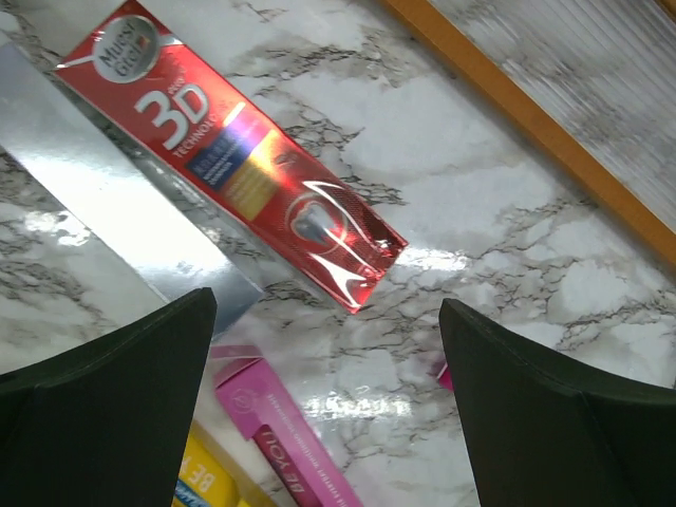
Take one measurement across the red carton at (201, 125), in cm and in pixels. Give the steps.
True size ≈ 19.4 cm
Edge pixels: (91, 34), (382, 276)
Size in the image = √((382 − 91)² + (276 − 34)²) = 378 px
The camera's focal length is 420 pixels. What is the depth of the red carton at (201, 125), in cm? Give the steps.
Depth = focal length × true size ÷ size in the image = 420 × 19.4 ÷ 378 = 21.6 cm
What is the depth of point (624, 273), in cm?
33.5
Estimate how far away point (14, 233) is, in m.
0.226
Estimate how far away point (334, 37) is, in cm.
27.5
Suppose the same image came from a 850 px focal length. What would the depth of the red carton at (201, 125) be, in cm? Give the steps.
Depth = focal length × true size ÷ size in the image = 850 × 19.4 ÷ 378 = 43.6 cm
